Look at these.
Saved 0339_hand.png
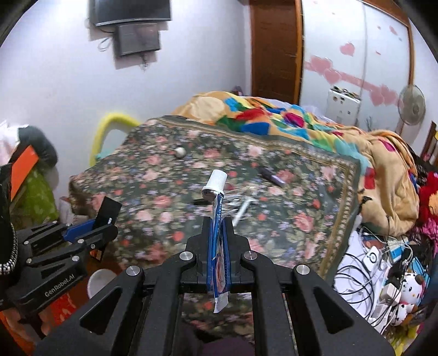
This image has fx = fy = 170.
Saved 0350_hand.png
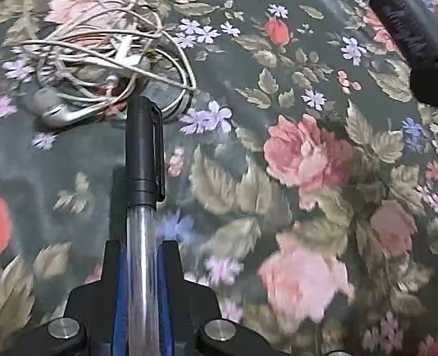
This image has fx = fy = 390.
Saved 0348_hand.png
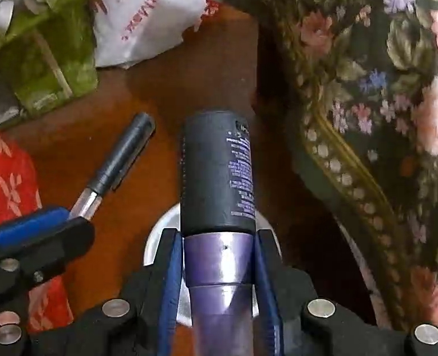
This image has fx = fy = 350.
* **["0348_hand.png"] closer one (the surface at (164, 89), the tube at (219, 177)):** the tube at (219, 177)
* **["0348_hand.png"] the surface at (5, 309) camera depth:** 3.5 inches
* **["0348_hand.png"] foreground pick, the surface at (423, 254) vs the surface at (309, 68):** the surface at (423, 254)
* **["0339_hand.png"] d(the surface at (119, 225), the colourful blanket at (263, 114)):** 28.1 inches
